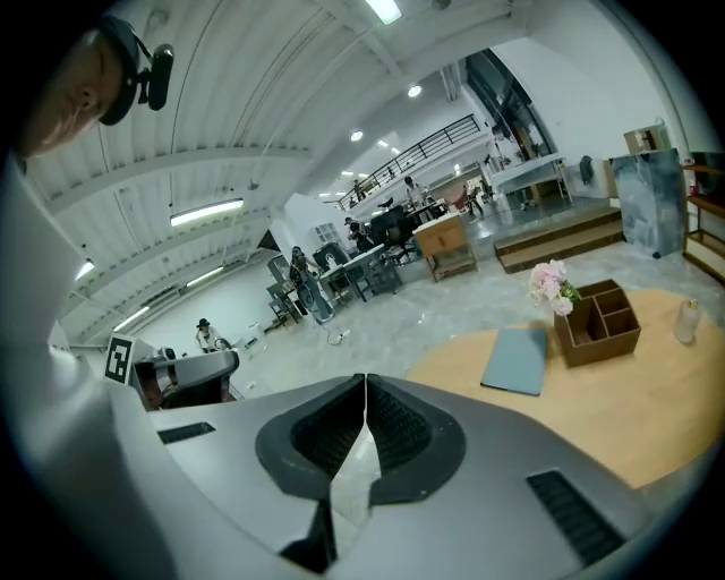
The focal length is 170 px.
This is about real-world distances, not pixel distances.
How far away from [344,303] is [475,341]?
3.267m

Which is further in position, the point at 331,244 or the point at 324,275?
the point at 331,244

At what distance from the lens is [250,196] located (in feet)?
8.858

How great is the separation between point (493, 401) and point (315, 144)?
3.563 metres

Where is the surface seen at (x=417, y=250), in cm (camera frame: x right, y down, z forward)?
(93.7, -73.5, 300.9)

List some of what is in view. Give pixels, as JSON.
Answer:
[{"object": "jar", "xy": [684, 321]}]

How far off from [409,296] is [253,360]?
3.646 meters

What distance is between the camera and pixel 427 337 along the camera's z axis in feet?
4.506

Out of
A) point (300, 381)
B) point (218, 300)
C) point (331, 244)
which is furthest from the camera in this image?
point (218, 300)

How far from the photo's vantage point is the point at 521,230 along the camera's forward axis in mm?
1643

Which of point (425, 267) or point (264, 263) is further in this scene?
point (264, 263)

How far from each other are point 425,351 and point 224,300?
5787 mm

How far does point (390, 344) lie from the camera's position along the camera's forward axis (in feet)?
5.085

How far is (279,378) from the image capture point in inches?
78.13

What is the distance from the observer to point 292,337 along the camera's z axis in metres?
3.438

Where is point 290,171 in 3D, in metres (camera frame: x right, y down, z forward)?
(-1.415, -2.237, 2.661)

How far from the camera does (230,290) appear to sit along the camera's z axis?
14.823 ft

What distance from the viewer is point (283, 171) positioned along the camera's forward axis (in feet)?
8.455
